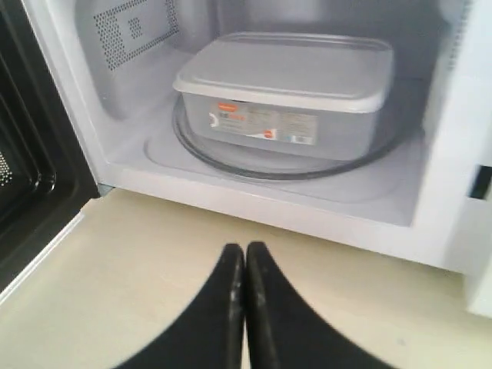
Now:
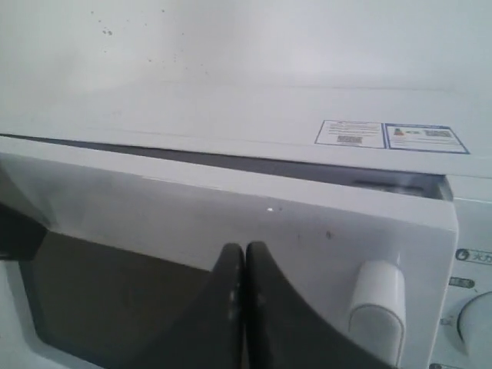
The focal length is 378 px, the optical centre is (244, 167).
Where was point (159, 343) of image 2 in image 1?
on the gripper
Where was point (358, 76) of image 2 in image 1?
out of view
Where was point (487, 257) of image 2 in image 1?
out of view
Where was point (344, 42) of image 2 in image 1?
out of view
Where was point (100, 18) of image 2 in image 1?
out of view
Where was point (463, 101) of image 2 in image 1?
out of view
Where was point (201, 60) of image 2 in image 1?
out of view
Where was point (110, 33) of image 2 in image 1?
out of view
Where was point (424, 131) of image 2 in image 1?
out of view
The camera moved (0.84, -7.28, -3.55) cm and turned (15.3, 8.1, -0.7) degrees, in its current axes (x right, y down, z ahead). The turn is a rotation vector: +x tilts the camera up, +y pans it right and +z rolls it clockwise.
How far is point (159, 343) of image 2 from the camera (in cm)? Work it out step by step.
Same point in image 1: it moves with the camera, so can't triangulate
Depth ≈ 6.7 cm
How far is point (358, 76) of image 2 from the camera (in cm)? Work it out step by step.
Same point in image 1: out of view, so can't triangulate
Depth ≈ 46.4 cm
